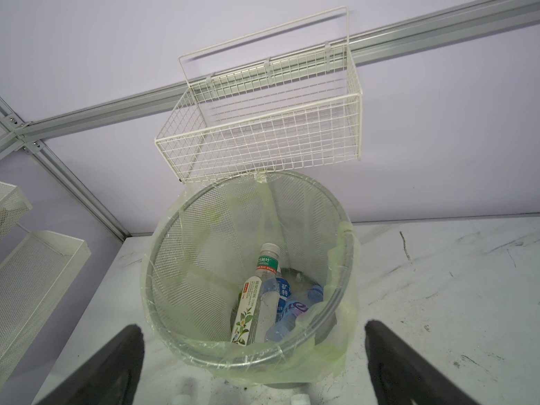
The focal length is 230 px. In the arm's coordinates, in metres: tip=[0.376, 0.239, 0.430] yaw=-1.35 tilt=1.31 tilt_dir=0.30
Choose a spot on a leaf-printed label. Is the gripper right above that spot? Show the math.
Leaf-printed label: pixel (251, 312)
Going straight down, the gripper lands: below the picture
Error right in the picture ≈ -0.080 m
Error up in the picture ≈ 0.131 m
Picture right, in the arm's axes = (cos(yaw), sin(yaw)) = (cos(-1.35), sin(-1.35)) = (0.219, -0.976)
Picture up, in the arm's axes = (-sin(yaw), cos(yaw)) = (0.976, 0.219)
Move = error right × picture right + error up × picture up = -0.080 × (0.219, -0.976) + 0.131 × (0.976, 0.219) = (0.110, 0.107) m
New position = tip + move = (0.376, 0.239) + (0.110, 0.107) = (0.486, 0.346) m
Length of the move = √(0.110² + 0.107²) = 0.153 m
Lined up (within 0.02 m)? 0.153 ≥ 0.02, so no
